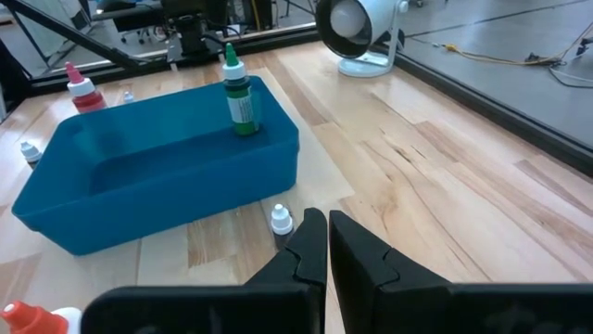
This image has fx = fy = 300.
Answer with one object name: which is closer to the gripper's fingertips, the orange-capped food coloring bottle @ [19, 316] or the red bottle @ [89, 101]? the orange-capped food coloring bottle
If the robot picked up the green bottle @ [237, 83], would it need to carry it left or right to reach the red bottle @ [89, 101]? left
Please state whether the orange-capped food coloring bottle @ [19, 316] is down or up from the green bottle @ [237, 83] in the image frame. down
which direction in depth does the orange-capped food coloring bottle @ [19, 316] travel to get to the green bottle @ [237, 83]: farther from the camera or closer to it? farther
